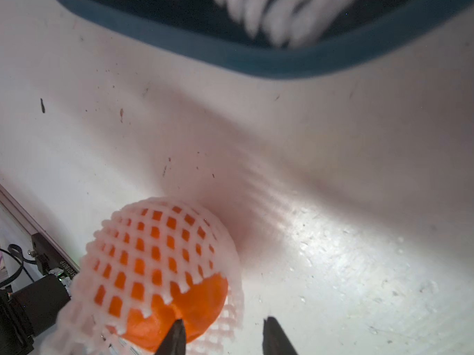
Is the orange at (x=194, y=307) rightward of where the gripper currently is? Nope
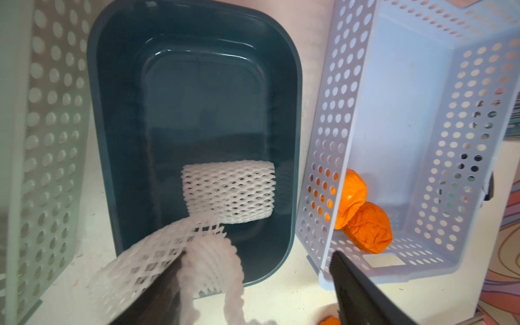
Is the dark teal bin at (x=284, y=113) rightward of where the gripper currently is? Yep
